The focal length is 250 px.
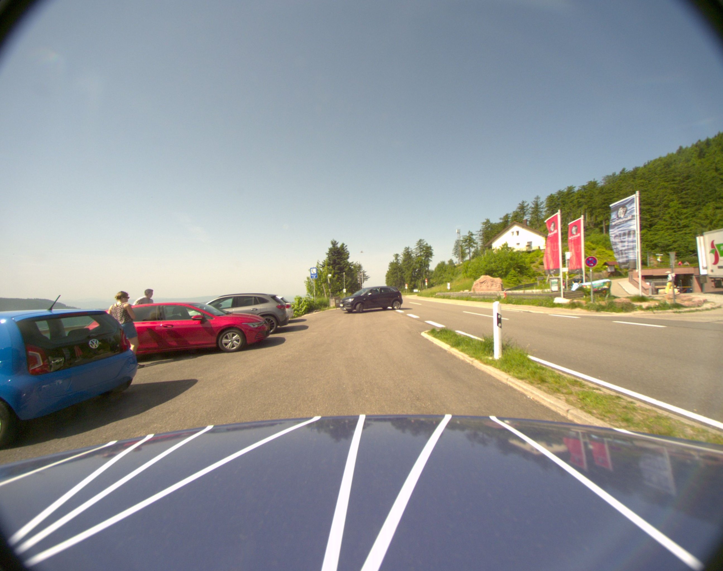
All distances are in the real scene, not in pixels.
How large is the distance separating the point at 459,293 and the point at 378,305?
67.7 feet

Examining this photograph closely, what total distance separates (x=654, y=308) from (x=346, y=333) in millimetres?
14540

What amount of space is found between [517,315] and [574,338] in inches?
283

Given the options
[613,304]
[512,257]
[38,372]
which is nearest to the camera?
[38,372]

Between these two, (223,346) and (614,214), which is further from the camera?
(614,214)

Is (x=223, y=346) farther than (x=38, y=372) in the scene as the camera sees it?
Yes

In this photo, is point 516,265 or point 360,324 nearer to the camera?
point 360,324

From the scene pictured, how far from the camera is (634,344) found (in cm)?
667

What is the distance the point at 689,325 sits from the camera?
9.24 meters

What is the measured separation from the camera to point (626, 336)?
7.80 meters

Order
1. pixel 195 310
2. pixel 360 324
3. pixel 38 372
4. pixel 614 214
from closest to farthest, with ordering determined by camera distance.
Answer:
pixel 38 372 < pixel 195 310 < pixel 360 324 < pixel 614 214

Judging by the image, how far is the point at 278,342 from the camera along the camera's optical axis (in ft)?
27.5

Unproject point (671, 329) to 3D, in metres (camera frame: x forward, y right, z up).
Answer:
(8.74, 10.63, -1.41)

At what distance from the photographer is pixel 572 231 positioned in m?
19.3

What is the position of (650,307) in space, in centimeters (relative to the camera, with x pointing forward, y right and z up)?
(1201, 1361, -93)

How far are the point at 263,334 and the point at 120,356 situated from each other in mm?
3256

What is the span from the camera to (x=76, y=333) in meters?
3.45

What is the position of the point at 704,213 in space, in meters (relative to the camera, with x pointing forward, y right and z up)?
(64.08, 86.26, 18.84)

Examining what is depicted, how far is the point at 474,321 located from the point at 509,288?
2745 centimetres

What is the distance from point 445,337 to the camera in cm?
718

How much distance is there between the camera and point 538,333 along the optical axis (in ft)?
27.8

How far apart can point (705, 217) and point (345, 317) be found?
102m

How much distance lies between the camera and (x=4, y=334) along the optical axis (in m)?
2.85
